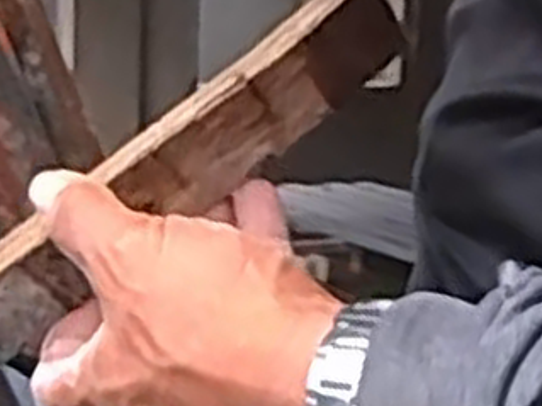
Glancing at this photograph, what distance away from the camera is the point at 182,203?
1.477 feet

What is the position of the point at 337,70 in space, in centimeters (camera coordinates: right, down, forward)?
(2.2, -4.5, 43.5)

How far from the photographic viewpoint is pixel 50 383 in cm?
42.3

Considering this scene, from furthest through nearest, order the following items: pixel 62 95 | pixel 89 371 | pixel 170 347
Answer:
pixel 62 95
pixel 89 371
pixel 170 347

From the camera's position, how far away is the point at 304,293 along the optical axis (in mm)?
357

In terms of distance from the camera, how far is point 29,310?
451 mm

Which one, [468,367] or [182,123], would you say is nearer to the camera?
[468,367]

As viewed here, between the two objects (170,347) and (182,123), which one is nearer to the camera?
(170,347)

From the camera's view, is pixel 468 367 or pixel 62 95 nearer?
pixel 468 367

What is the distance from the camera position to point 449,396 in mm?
299

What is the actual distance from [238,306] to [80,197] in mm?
79

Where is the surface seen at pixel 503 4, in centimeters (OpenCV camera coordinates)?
(8.7, -7.5, 48.2)

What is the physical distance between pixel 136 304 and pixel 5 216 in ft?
1.226

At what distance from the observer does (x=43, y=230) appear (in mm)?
426

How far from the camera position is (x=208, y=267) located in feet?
1.180

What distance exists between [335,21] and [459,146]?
81mm

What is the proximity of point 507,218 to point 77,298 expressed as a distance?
0.156 metres

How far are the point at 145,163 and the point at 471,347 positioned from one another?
16.2 cm

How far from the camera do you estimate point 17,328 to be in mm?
454

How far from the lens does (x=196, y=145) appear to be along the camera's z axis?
0.434 meters

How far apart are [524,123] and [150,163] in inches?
5.33

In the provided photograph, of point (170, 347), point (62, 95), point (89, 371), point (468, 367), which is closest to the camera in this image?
point (468, 367)

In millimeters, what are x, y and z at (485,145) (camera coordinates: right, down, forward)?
(78, -21, 468)
